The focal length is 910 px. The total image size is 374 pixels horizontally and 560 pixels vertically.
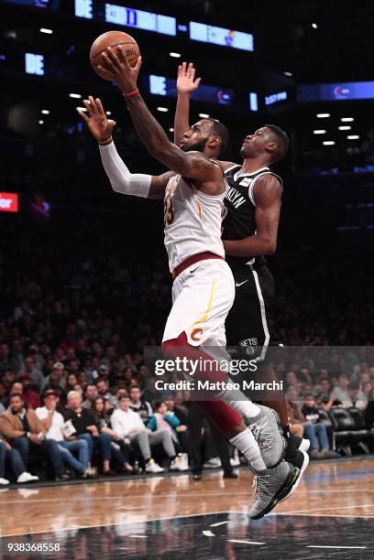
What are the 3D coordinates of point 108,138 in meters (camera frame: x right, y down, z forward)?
(-0.47, -0.85, 5.49)

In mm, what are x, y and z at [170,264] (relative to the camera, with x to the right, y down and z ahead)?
(-96, -91, 5469)

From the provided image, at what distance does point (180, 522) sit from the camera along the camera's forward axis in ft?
27.6

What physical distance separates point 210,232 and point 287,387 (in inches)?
408

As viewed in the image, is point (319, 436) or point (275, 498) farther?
point (319, 436)

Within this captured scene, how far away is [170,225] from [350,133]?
1150 inches

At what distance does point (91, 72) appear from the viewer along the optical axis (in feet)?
83.6

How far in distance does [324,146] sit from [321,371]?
18.7 metres

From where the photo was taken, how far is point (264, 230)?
558 centimetres

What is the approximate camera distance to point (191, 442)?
12.4 meters

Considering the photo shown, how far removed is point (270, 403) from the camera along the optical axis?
5676 mm

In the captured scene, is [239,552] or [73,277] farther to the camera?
[73,277]

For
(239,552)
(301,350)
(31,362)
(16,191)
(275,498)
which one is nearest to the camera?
(275,498)

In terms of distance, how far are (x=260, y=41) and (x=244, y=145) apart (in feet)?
85.7

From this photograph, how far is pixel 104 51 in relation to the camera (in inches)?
193

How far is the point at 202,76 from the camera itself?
29.1 m

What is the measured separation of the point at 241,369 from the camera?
5652 mm

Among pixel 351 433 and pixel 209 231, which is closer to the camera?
pixel 209 231

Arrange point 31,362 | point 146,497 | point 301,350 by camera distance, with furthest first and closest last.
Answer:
point 301,350 → point 31,362 → point 146,497

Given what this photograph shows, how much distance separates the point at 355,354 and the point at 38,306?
675 centimetres

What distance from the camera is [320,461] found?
15.3 m

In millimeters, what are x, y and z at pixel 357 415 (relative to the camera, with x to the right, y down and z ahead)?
(2984, 2388, 16000)

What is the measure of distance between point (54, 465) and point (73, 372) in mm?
1973
